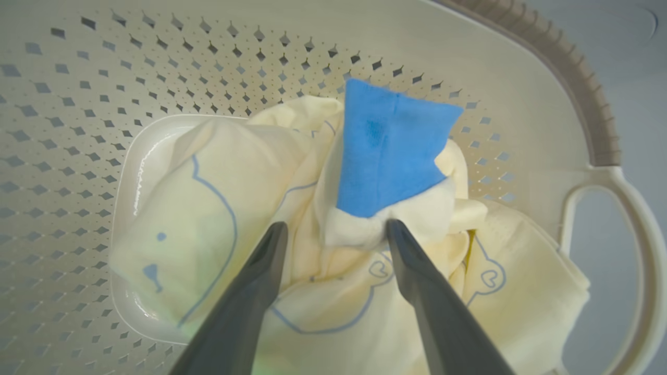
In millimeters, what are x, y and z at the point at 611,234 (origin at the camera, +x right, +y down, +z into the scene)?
(325, 63, 281)

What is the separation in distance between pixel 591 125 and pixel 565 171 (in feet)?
0.068

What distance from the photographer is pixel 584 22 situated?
0.276m

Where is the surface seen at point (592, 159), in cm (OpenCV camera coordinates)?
(9.7, -0.8, 9.2)

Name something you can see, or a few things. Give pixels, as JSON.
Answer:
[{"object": "clothes", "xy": [208, 208]}]

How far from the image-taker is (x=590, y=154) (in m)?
0.091

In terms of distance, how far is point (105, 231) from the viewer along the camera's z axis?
138mm

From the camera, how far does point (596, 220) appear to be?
273 millimetres

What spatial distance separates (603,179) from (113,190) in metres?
0.228

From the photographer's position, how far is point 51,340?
0.349 ft

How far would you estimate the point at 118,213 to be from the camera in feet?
0.472

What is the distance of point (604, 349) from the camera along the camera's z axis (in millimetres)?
273

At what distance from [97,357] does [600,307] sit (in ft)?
1.501

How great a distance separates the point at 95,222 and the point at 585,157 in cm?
22.7

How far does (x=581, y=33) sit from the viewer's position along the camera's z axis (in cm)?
27.2
